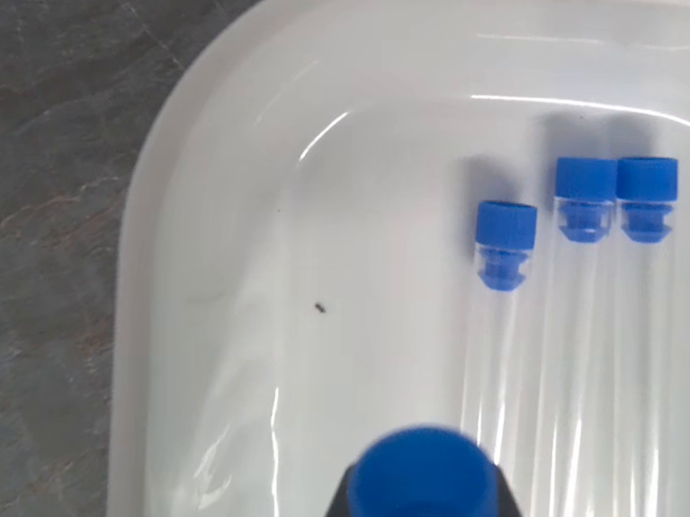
Prompt: Where along the depth axis is pixel (551, 350), counting from the camera?
Response: Its depth is about 162 mm.

Prompt: How far back from the lens is pixel (627, 414)?
Response: Its depth is about 165 mm.

Prompt: what depth is pixel (84, 475) at
Response: 178 mm, roughly.

Prompt: does pixel (355, 143) sit further than 80 mm away from the lens
Return a boolean.
Response: True

